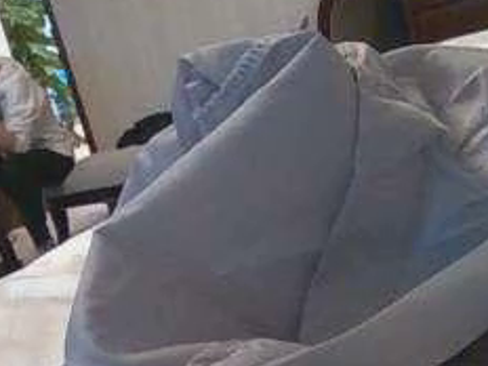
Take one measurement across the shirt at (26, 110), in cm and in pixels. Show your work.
Physical size ≈ 25.1 cm
Edges: (3, 125), (48, 97)
Size in the image = sqrt((48 - 3)^2 + (125 - 97)^2) = 53 px
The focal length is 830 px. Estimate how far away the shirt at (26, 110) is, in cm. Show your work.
Depth = focal length * physical size / size in the image = 830 * 25.1 / 53 = 393.1 cm
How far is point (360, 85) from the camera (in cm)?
31.2
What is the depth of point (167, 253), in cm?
28.5
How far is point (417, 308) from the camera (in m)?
0.244
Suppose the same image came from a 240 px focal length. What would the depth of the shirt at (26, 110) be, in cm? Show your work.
Depth = focal length * physical size / size in the image = 240 * 25.1 / 53 = 113.7 cm
